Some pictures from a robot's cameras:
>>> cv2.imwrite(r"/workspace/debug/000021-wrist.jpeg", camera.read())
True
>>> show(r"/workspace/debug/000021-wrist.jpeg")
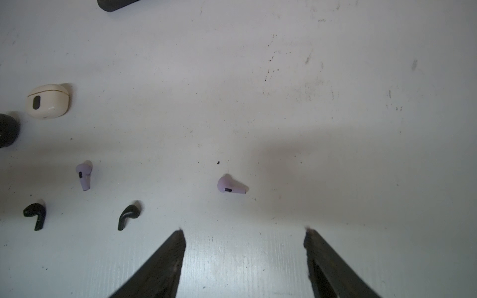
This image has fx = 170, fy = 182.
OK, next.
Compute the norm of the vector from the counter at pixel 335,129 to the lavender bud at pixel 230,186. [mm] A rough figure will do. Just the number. 134
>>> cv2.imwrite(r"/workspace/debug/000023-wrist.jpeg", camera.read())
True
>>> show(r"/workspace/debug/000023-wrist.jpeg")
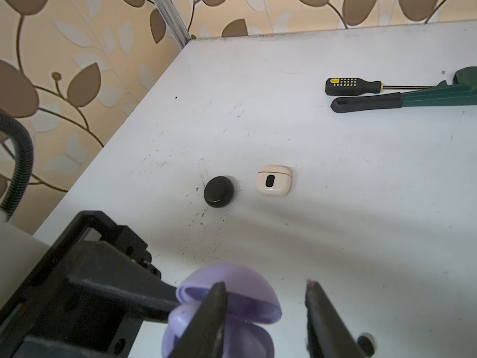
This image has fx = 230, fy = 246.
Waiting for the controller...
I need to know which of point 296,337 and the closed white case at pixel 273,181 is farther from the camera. closed white case at pixel 273,181
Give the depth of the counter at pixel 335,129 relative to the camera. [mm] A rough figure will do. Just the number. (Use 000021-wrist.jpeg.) 190
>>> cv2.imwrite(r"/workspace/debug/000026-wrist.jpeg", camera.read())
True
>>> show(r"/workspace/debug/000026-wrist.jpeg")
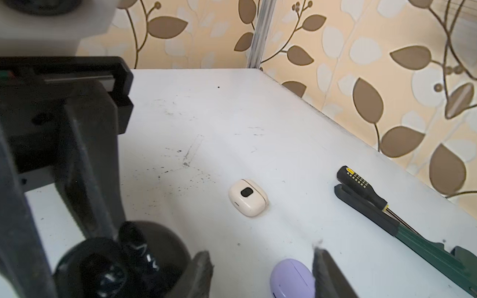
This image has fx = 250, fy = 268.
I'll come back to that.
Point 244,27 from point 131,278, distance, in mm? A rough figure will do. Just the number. 828
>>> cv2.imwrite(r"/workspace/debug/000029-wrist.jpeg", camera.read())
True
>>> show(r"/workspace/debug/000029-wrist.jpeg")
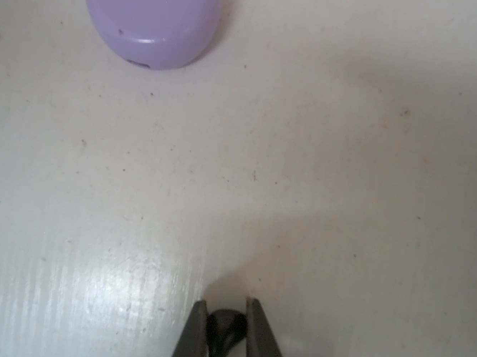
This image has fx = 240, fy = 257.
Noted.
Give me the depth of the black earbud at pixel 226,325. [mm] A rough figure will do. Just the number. 93
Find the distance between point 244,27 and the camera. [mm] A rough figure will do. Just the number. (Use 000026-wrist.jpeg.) 806
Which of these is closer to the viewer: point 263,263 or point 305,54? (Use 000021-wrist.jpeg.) point 263,263
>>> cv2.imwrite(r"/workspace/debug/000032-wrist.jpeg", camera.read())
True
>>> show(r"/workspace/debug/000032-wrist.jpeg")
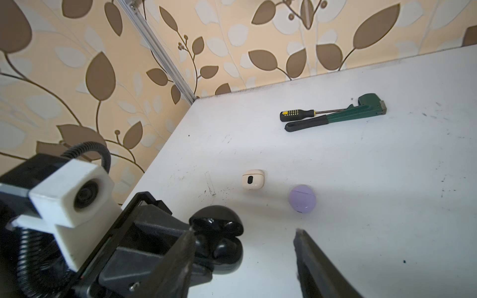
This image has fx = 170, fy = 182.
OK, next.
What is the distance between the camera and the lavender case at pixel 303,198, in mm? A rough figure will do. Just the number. 315
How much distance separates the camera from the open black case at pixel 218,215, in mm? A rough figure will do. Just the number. 142
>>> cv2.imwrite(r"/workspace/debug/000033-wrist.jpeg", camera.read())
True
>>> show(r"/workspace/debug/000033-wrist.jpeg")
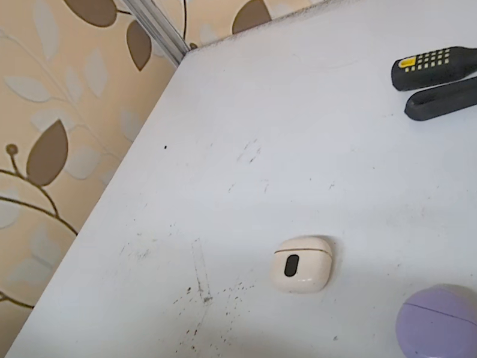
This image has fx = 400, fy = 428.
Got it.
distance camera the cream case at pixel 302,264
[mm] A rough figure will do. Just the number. 322
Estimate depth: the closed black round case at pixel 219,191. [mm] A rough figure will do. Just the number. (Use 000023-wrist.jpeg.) 365
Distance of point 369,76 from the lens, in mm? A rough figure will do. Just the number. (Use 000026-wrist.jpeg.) 586
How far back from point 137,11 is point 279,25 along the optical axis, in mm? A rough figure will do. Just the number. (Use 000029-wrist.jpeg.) 20
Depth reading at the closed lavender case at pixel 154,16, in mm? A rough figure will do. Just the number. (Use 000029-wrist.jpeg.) 80
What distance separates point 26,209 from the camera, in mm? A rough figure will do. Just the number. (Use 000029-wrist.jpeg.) 95
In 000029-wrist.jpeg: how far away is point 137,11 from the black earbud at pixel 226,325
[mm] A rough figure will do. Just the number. 111
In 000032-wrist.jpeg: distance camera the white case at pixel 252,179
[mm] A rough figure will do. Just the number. 381
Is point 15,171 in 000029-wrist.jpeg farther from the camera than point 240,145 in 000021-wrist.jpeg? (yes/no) No.
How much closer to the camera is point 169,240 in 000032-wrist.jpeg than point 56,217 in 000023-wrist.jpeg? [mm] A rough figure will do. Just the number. 335
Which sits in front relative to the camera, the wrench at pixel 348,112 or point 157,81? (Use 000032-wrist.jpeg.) wrench at pixel 348,112
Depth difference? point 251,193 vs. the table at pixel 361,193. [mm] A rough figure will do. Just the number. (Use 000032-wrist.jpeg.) 86
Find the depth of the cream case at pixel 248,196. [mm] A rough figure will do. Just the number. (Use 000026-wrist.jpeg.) 340
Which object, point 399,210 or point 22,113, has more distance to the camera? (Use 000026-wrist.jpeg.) point 399,210
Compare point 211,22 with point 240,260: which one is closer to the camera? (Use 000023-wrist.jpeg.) point 240,260
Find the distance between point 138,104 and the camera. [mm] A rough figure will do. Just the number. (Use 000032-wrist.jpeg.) 666
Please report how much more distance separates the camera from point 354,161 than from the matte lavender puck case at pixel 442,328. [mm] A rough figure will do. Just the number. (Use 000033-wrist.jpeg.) 150
